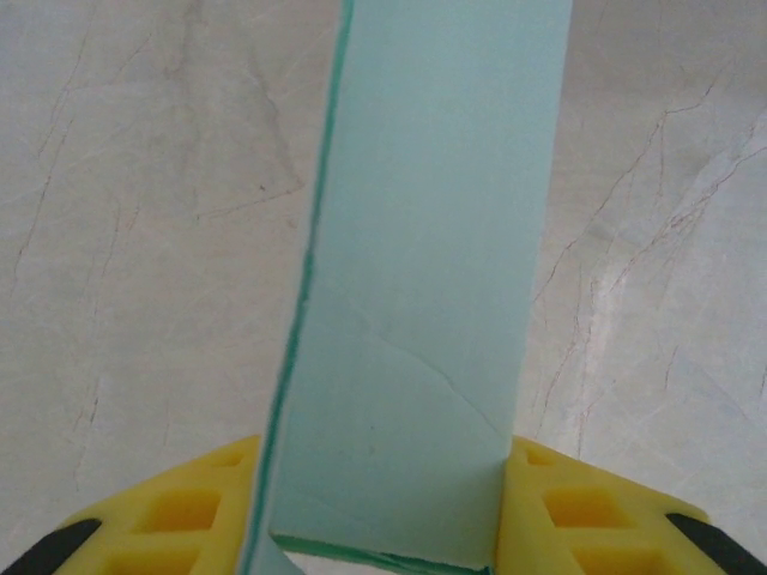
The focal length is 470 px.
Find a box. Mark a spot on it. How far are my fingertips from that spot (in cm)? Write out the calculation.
Where the fingertips would meet: at (380, 466), depth ~ 9.3 cm
Box: at (420, 300), depth ~ 7.7 cm
Ahead = object depth - fingertip depth = 7.7 - 9.3 = -1.6 cm
Right of the fingertips ~ 0.6 cm
Down from the fingertips ~ -3.3 cm
Straight-line distance = sqrt(ahead**2 + right**2 + down**2) = sqrt((-1.6)**2 + 0.6**2 + (-3.3)**2) = 3.7 cm
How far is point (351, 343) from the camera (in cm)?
7.4
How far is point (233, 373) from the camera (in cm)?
17.4
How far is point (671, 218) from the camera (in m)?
0.193
